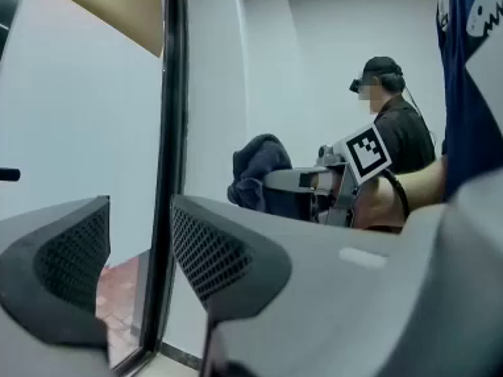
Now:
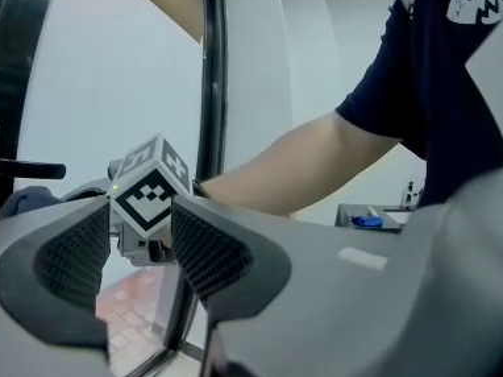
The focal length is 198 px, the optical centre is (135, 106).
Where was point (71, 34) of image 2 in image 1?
[29, 58]
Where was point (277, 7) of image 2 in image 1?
[236, 20]
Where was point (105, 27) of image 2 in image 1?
[61, 49]
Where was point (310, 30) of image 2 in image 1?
[274, 40]
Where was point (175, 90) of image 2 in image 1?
[132, 102]
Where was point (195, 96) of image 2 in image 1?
[154, 107]
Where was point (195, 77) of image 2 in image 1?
[154, 88]
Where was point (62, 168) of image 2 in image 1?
[17, 172]
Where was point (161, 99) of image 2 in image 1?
[117, 111]
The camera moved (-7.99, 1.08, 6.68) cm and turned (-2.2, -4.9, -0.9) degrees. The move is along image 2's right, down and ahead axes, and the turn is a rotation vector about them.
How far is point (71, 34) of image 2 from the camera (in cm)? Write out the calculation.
Match in image 1: (29, 58)
Lens distortion: too large to triangulate
Depth by eye ≈ 36.6 cm
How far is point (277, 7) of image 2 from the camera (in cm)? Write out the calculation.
Match in image 1: (236, 20)
Lens distortion: too large to triangulate
Depth by eye ≈ 77.6 cm
